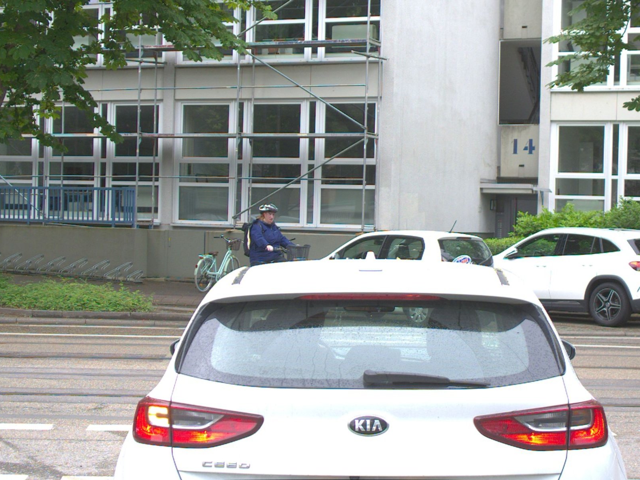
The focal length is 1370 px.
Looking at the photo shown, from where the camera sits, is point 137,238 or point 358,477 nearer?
point 358,477

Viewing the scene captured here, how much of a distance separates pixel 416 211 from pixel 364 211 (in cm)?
119

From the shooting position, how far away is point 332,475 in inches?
165

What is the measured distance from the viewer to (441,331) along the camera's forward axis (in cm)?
456

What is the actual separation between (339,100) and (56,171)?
7062mm

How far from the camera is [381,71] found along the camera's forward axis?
30096 millimetres

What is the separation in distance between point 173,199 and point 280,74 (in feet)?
13.0

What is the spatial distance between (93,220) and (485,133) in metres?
10.4

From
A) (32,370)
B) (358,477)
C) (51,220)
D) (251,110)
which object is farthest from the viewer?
(51,220)

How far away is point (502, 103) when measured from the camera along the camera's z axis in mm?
36457

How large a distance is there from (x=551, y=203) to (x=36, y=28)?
16.8 m

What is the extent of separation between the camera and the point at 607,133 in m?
40.3

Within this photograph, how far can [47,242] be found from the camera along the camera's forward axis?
31.9m

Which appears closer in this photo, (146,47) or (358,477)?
(358,477)

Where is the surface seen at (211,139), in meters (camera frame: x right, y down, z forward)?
(-2.64, -2.43, 33.28)

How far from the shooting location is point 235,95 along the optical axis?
31.7 m

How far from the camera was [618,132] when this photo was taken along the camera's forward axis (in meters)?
35.1

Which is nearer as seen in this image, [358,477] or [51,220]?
[358,477]

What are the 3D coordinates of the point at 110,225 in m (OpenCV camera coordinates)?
(-5.06, -0.35, 33.11)

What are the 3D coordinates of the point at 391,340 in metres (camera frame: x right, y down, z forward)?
(0.22, 0.31, 4.27)

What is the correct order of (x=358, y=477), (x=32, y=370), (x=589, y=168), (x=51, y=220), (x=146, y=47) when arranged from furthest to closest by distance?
(x=589, y=168), (x=51, y=220), (x=146, y=47), (x=32, y=370), (x=358, y=477)

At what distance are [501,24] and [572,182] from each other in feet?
14.9

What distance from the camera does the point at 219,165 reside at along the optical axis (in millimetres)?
33757
